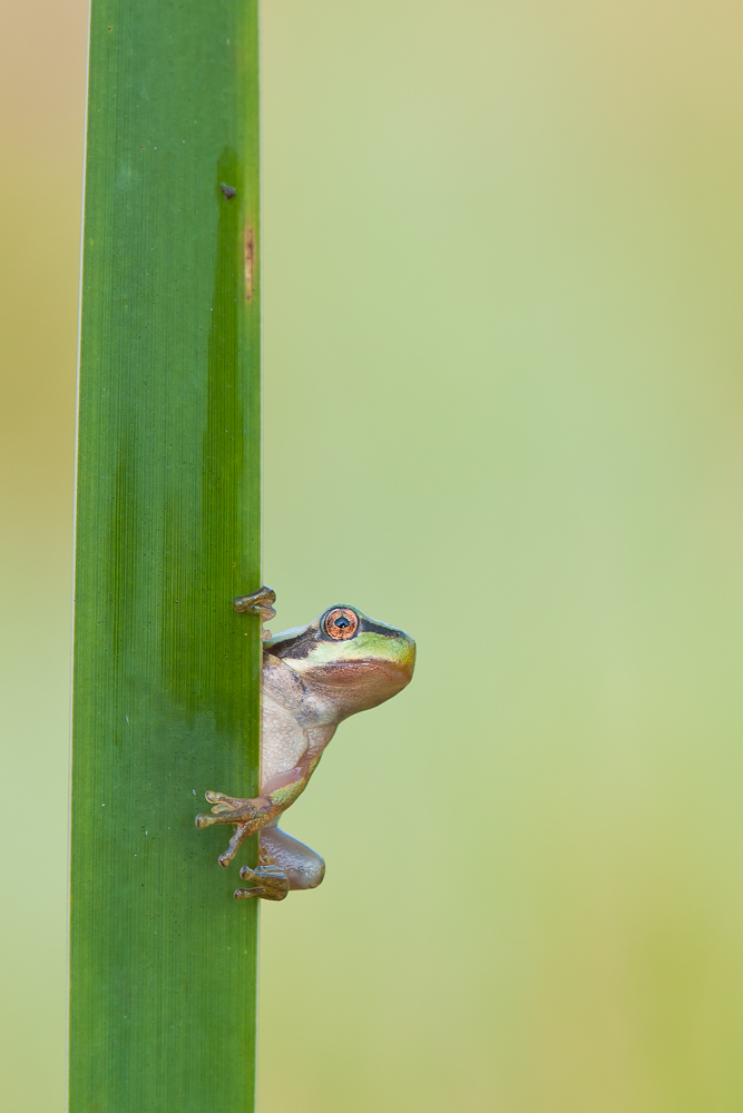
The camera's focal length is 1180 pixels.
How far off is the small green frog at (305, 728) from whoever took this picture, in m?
0.097 m

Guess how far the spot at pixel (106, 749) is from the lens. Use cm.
7.3 cm

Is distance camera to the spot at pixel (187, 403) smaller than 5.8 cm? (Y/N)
N

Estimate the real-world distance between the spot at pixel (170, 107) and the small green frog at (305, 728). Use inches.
1.9 in

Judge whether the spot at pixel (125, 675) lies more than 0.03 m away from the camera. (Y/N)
Y

